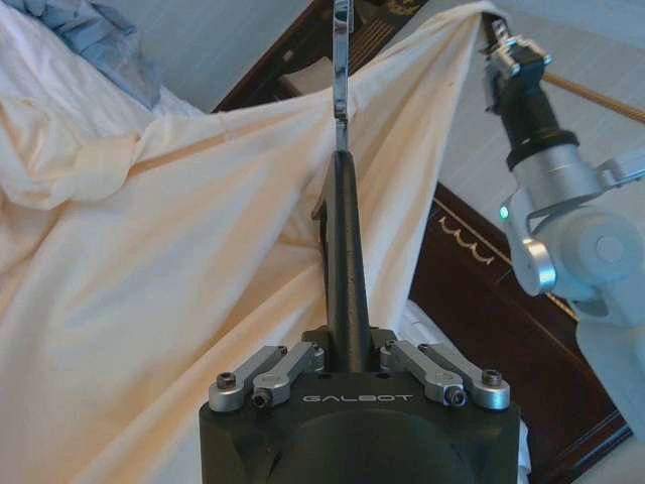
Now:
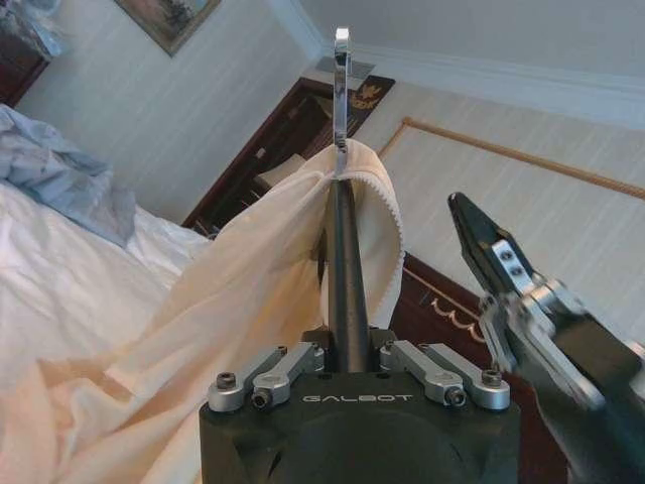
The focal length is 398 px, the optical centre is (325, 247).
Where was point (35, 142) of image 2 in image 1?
out of view
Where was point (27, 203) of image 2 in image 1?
[62, 45]
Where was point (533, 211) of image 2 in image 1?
hidden
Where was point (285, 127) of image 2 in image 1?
[317, 29]
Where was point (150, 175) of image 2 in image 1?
[174, 66]
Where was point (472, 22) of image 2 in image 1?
out of view
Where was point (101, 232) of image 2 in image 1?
[129, 90]
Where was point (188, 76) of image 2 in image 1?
out of view
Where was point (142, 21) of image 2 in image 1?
out of view
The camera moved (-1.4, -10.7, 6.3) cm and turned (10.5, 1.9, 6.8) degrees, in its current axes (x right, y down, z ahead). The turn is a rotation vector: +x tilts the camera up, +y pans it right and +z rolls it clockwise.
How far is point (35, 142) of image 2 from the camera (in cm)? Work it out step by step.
Same point in image 1: out of view, so can't triangulate
Depth by eye ≈ 92.0 cm
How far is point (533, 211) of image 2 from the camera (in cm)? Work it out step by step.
Same point in image 1: hidden, so can't triangulate
Depth by eye ≈ 193.4 cm
